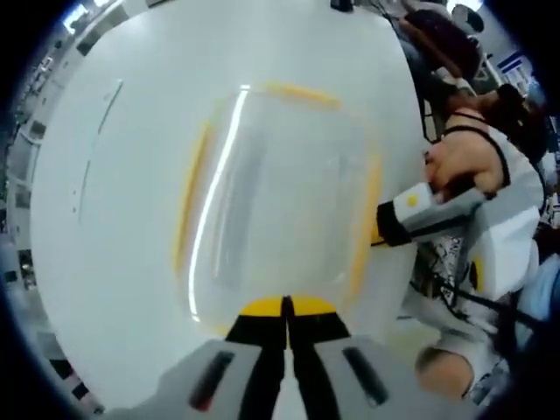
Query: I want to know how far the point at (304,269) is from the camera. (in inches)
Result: 7.8 inches
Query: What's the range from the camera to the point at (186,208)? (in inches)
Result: 7.5 inches
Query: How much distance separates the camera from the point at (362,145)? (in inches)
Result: 8.3 inches
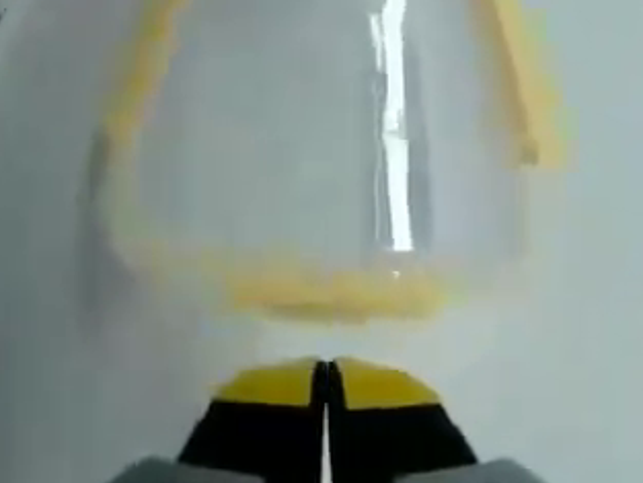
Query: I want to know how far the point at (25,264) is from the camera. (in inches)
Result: 6.4 inches
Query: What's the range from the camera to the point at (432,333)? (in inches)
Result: 7.5 inches
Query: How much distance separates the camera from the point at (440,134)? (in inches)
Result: 8.9 inches
